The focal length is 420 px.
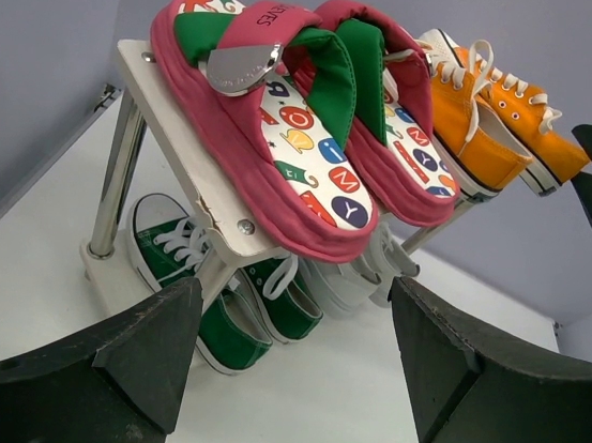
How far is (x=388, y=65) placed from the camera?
38.1 centimetres

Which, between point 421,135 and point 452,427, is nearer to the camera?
point 452,427

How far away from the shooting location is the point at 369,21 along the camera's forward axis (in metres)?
0.34

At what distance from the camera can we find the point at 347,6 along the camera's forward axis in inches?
13.00

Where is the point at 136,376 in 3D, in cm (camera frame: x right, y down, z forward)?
(-3.6, 3.5, 9.5)

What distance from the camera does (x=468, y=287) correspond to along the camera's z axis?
2.994ft

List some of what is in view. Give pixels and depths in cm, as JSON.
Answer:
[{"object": "flip-flops", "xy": [288, 137], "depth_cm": 27.8}, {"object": "shoe shelf", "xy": [181, 137], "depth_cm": 28.2}]

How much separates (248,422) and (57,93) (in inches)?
20.88

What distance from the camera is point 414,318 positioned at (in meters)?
0.12

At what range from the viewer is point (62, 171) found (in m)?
0.62

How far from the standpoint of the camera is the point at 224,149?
272mm

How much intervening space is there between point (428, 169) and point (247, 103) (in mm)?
166

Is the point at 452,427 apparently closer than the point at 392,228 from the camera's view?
Yes

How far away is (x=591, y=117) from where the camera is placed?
2.139 feet

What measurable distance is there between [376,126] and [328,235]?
12.5cm

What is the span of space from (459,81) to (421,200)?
16.2 centimetres

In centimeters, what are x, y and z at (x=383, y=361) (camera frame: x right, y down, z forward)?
(14.7, 23.4, 68.5)

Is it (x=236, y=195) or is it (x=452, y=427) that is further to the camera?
(x=236, y=195)
